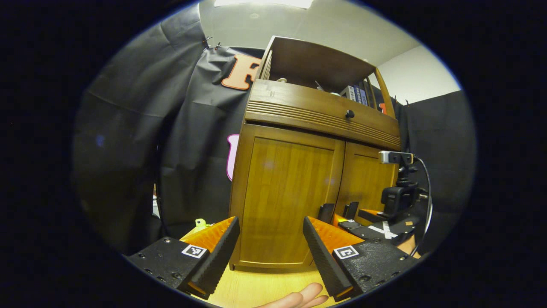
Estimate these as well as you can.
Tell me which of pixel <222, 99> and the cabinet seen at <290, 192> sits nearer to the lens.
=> cabinet seen at <290, 192>
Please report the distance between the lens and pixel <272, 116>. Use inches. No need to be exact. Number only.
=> 12
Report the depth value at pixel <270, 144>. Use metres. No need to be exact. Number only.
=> 0.31
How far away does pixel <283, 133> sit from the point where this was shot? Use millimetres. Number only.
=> 319
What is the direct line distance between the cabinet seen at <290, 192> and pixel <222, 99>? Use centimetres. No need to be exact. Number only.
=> 63
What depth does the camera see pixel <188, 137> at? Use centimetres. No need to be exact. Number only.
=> 53
